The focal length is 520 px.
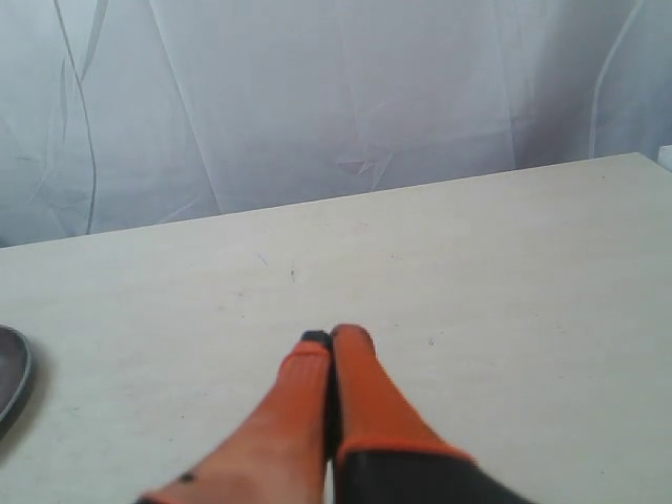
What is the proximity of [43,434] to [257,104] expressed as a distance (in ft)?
1.688

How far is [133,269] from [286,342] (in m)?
0.268

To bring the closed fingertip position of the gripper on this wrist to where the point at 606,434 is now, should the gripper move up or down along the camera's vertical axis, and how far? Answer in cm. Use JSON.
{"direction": "down", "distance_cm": 9.3}

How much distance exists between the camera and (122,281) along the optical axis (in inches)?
23.57

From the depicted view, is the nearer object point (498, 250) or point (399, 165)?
point (498, 250)

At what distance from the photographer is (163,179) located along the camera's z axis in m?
0.846

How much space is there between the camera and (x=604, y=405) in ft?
1.108

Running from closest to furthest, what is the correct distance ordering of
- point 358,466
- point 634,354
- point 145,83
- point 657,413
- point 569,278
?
point 358,466 < point 657,413 < point 634,354 < point 569,278 < point 145,83

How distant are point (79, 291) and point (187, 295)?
146 mm

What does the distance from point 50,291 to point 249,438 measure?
62.5cm

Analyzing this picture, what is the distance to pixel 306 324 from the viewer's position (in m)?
0.467

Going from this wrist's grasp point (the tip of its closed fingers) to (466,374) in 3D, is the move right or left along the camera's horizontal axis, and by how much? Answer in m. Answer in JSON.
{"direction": "right", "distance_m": 0.098}

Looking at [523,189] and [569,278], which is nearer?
[569,278]

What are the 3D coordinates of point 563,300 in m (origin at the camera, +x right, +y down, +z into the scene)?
(0.192, 0.059, 0.438)

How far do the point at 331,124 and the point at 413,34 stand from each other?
171 millimetres

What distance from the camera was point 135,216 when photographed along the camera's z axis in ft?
2.910

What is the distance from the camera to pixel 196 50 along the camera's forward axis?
73.1cm

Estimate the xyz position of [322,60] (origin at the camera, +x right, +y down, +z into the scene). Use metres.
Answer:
(-0.016, -0.239, 0.730)

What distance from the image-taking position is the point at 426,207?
636 mm

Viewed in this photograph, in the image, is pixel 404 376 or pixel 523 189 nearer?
pixel 404 376

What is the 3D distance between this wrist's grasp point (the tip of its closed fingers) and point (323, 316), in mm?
357

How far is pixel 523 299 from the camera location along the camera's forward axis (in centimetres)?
44.6

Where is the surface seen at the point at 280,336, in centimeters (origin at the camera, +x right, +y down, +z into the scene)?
(-4.8, 9.4, 45.9)

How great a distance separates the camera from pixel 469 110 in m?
0.761

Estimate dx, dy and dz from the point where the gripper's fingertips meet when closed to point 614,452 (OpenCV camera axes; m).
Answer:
(0.166, 0.099, 0.188)

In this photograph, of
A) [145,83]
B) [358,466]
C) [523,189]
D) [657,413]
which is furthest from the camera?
[145,83]

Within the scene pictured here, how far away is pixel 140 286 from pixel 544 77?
0.601 meters
